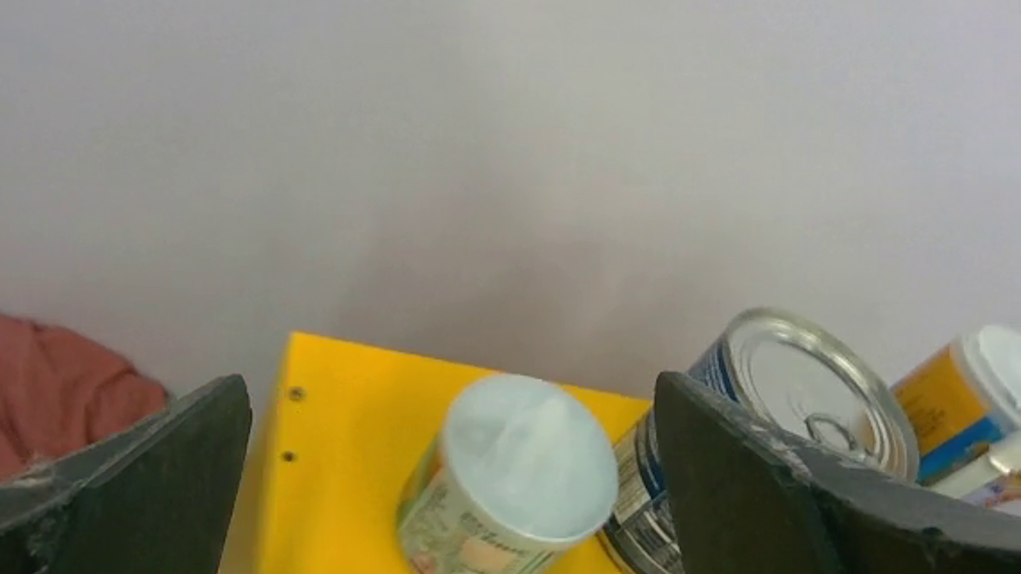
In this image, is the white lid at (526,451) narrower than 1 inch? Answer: No
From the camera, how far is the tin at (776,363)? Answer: Approx. 10.7 inches
